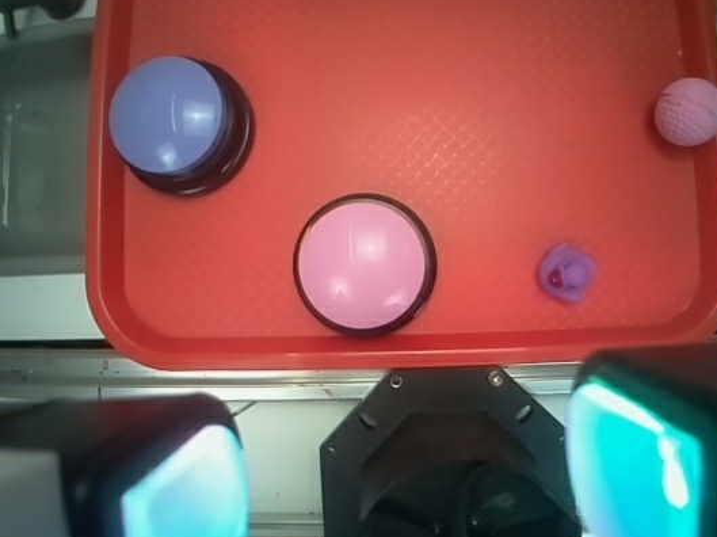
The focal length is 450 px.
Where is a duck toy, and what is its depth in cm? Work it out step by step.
Pixel: (567, 270)
Opposite edges: (553, 296), (578, 249)
Size in pixels = sqrt((578 - 553)**2 + (296 - 249)**2) = 53 px
Physical size ~ 3.3 cm
Depth = focal length * physical size / size in pixels = 450 * 3.3 / 53 = 28.0 cm
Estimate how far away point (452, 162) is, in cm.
28.3
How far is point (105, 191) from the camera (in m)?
0.268
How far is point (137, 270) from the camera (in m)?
0.278
